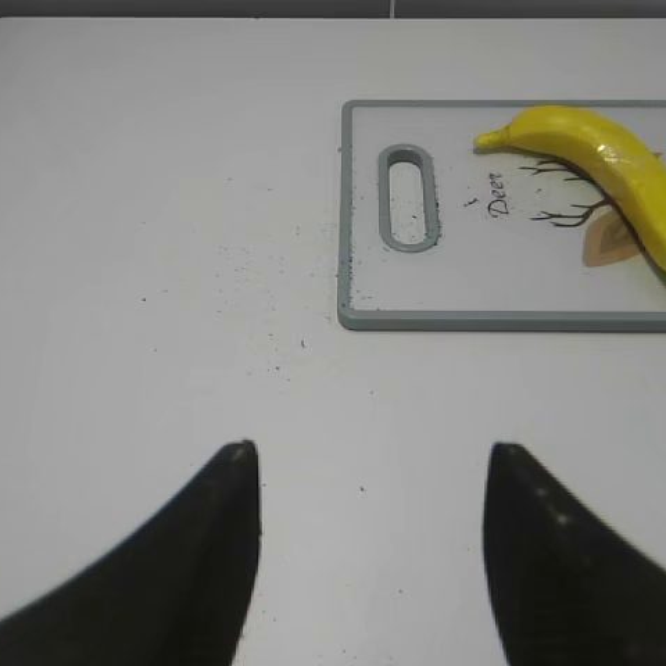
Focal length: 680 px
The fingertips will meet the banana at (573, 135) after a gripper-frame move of 0.145 m right, 0.022 m up and 0.393 m forward.
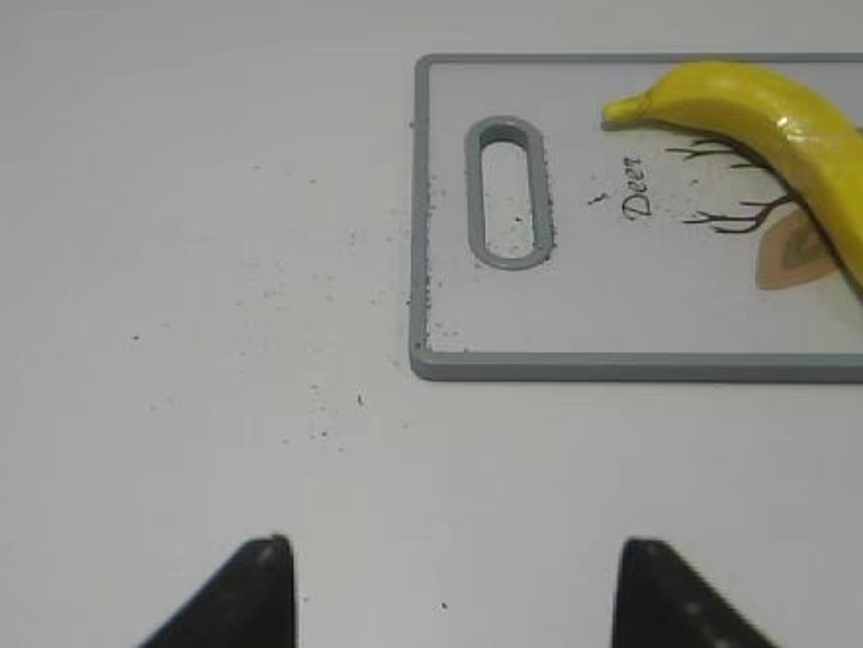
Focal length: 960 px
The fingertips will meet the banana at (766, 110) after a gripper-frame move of 0.156 m right, 0.020 m up and 0.385 m forward.
